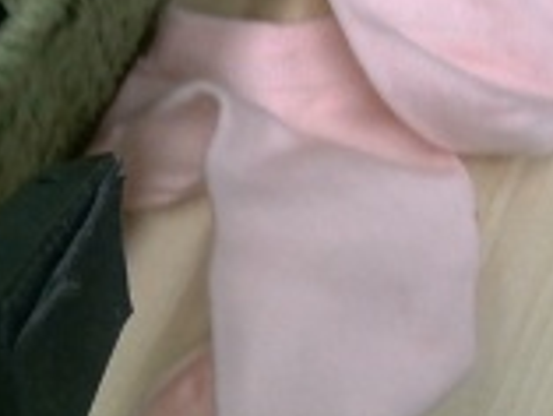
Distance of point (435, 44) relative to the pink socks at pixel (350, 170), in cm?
3.9
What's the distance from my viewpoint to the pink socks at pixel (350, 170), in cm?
20.0
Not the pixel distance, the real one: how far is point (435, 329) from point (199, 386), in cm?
5.9
